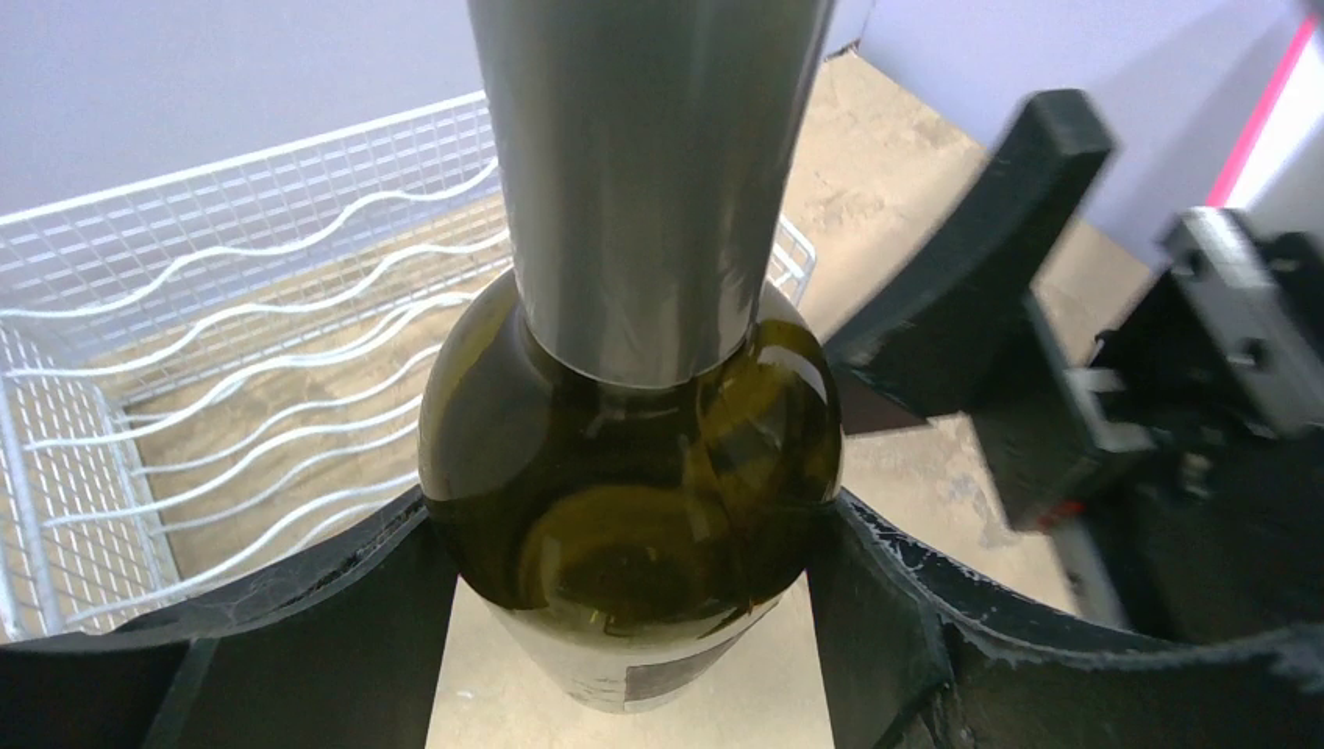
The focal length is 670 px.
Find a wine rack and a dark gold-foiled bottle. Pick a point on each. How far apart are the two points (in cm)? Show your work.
Wine rack: at (236, 292), depth: about 38.7 cm
Dark gold-foiled bottle: at (631, 420), depth: about 9.0 cm
Offset across the image: about 25.5 cm
Depth offset = 38.7 - 9.0 = 29.7 cm
Total distance = sqrt(offset across the image^2 + depth offset^2) = sqrt(25.5^2 + 29.7^2) = 39.1 cm
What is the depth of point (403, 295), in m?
0.487
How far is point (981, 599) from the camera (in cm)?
8.0
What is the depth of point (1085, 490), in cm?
15.8
